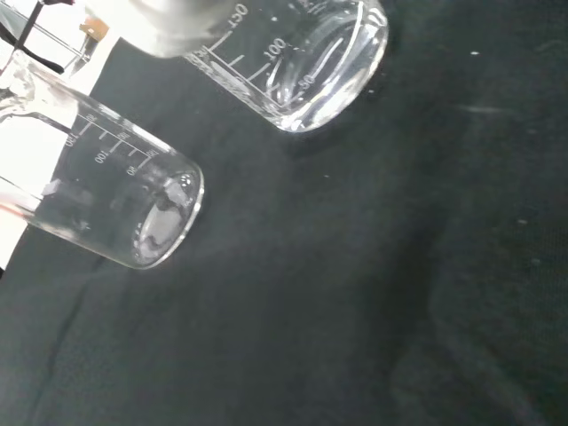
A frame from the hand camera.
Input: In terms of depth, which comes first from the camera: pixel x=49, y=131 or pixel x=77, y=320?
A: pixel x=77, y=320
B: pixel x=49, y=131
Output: B
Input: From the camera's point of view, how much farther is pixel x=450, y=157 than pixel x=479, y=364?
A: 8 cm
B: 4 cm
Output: B
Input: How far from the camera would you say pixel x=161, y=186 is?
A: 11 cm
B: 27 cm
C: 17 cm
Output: B
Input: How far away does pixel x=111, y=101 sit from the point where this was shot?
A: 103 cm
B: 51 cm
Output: B
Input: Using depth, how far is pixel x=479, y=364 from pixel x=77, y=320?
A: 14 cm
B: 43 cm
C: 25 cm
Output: C
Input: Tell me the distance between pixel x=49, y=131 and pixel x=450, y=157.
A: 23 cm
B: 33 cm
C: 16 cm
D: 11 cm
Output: C
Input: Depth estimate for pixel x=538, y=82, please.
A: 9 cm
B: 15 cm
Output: B
